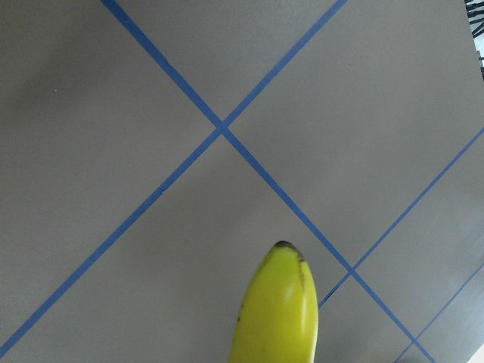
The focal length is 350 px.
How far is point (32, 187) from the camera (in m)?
0.354
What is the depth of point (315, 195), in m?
0.535
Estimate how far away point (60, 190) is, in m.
0.367
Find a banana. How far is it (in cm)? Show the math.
Location: (277, 286)
Opposite edges: (243, 300), (317, 309)
Span in the image = sqrt((317 - 243)**2 + (309 - 300)**2) = 75 px
True span ~ 4.1 cm
Distance = focal length * true span / span in the image = 350 * 4.1 / 75 = 19.1 cm
